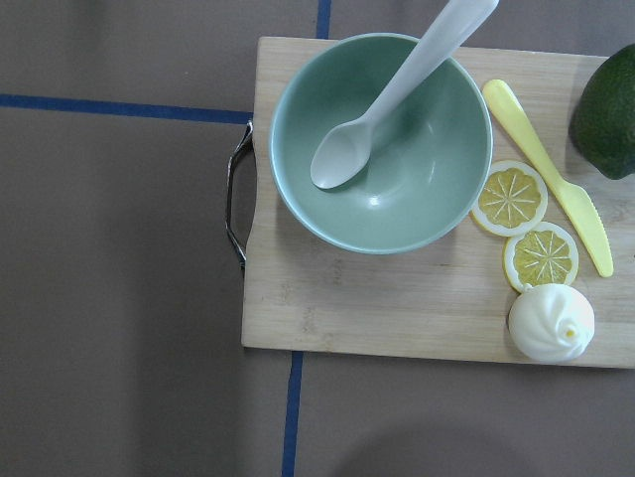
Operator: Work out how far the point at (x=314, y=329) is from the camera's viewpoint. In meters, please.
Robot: 0.355
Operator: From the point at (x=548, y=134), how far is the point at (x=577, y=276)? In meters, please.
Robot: 0.113
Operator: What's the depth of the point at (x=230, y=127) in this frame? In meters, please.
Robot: 0.361
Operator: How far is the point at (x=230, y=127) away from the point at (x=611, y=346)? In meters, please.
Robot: 0.345
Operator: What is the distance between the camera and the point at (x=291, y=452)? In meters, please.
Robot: 0.366
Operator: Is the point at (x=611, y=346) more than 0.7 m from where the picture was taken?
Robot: No
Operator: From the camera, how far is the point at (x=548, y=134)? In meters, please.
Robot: 0.356
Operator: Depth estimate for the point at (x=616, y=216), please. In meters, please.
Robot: 0.358
